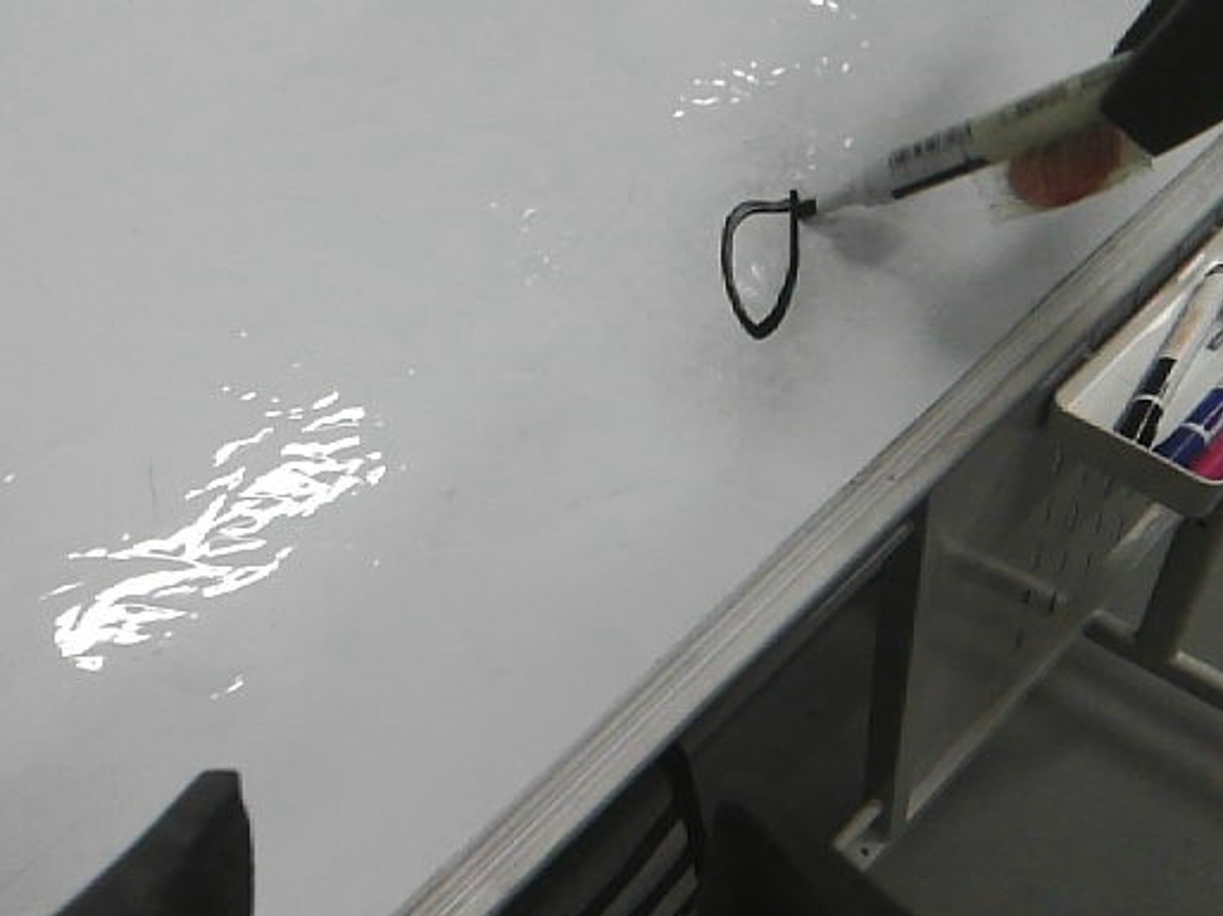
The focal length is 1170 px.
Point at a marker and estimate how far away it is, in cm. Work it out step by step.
Location: (1060, 108)
Endpoints: (813, 214), (1107, 90)
Size in the image = √((1107 - 813)² + (214 - 90)²) = 319 px
Real size ≈ 9.1 cm
Depth = focal length × real size / size in the image = 1170 × 9.1 / 319 = 33.4 cm
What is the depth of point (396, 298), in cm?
31.4
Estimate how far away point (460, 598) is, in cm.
32.2
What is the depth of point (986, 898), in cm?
110.6
